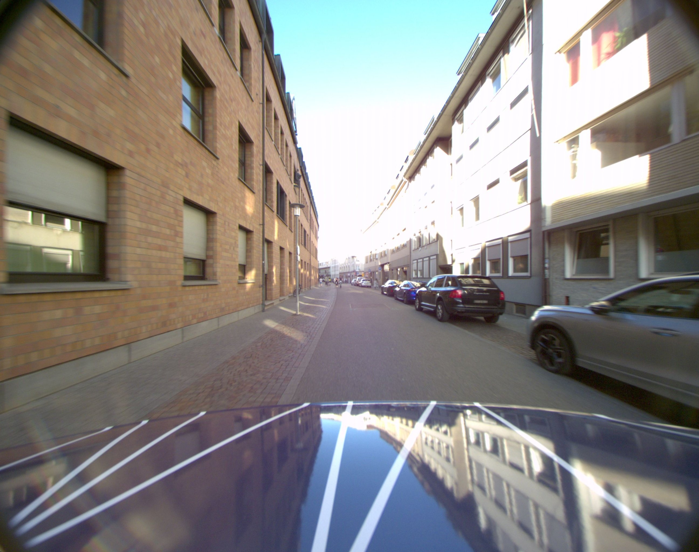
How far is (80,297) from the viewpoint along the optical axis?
3.67 metres

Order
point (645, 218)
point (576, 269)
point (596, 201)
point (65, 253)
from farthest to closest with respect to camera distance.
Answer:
point (576, 269) > point (596, 201) > point (645, 218) > point (65, 253)

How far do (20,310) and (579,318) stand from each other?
7.39m

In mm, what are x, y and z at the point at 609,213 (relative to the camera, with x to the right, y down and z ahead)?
(6454, -1624, 6115)

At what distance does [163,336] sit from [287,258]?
12.0 metres

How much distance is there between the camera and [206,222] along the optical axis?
287 inches

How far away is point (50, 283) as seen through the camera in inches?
147

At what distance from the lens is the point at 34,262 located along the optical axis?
355cm

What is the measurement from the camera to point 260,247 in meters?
11.2

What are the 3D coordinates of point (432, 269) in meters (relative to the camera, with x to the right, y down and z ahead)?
(6.29, -0.68, 18.91)

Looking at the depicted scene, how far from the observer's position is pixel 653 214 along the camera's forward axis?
208 inches

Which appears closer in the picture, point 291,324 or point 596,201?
point 596,201

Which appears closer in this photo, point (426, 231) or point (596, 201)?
point (596, 201)

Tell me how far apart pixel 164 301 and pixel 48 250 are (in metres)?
1.92

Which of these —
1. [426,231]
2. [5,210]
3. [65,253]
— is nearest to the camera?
[5,210]

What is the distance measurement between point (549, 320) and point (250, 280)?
9738 mm

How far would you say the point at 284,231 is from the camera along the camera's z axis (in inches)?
626

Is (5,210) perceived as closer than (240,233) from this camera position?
Yes

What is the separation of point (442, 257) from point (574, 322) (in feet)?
47.3

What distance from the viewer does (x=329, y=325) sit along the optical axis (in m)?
8.58

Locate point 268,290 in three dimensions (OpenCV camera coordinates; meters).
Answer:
(-4.43, 0.65, 13.23)

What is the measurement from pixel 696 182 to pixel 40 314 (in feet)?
36.4

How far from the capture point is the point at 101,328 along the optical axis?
3954 mm
